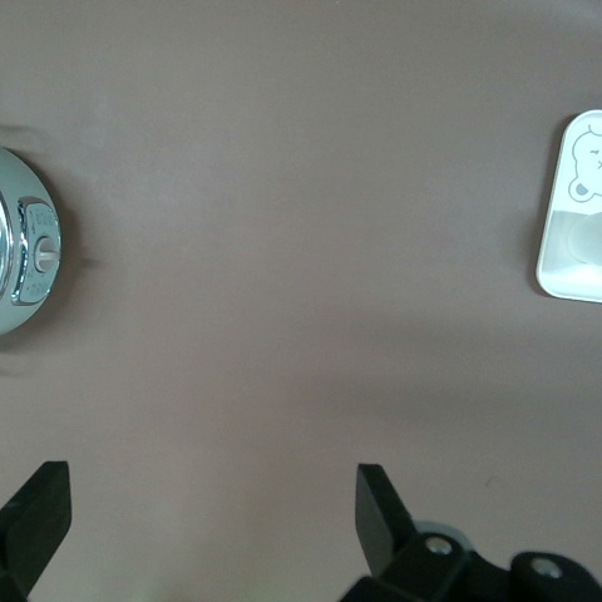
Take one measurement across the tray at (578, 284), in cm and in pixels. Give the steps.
Actual size ≈ 22.5 cm
Edge pixels: (588, 110), (588, 301)
Apparent size = 301 - 110 = 191 px
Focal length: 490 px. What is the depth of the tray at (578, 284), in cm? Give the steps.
Distance from the camera = focal length × actual size / apparent size = 490 × 22.5 / 191 = 57.7 cm
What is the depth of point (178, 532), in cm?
66.7
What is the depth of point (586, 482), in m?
0.625
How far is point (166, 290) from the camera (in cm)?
62.5
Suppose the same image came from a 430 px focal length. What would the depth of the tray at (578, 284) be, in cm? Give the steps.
Distance from the camera = focal length × actual size / apparent size = 430 × 22.5 / 191 = 50.7 cm
